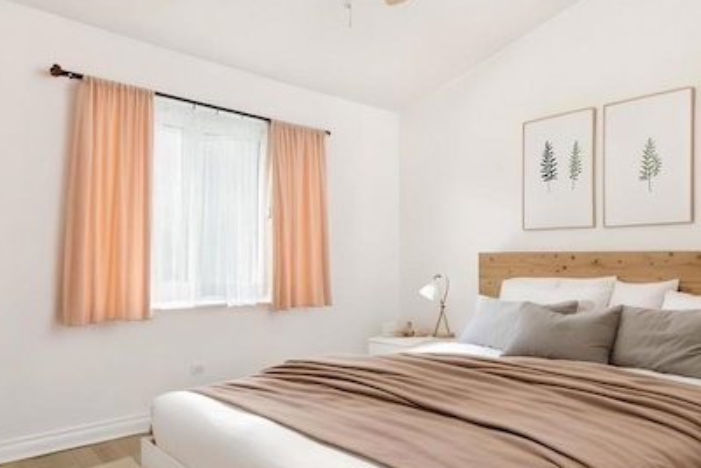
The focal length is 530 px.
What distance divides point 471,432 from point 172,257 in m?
2.59

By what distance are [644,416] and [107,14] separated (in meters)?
3.41

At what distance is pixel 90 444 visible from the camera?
10.3 ft

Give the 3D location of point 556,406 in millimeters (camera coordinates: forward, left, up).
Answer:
(1771, -732, -610)

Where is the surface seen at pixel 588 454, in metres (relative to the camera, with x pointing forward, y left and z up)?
(1.30, -0.63, -0.58)

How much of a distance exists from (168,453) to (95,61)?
2.36 meters

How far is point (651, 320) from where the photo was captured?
98.2 inches

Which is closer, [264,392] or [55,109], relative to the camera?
[264,392]

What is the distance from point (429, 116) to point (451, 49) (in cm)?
73

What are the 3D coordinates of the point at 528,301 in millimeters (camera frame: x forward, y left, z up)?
(3262, -1147, -434)

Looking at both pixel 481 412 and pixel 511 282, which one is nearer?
pixel 481 412

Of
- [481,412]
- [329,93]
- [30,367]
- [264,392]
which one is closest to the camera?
[481,412]

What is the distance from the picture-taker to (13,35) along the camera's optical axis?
3084 millimetres

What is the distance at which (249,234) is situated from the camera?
13.0 ft

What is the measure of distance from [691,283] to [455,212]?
1.90 meters

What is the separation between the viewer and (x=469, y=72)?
170 inches

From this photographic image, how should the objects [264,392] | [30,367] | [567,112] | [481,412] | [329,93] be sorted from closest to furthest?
1. [481,412]
2. [264,392]
3. [30,367]
4. [567,112]
5. [329,93]

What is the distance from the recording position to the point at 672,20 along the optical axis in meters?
3.15

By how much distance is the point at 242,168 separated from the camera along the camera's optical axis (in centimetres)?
391

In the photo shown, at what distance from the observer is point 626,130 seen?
3.28 meters

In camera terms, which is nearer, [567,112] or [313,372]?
[313,372]

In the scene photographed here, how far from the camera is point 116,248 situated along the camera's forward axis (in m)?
3.26

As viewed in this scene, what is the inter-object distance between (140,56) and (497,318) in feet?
9.08
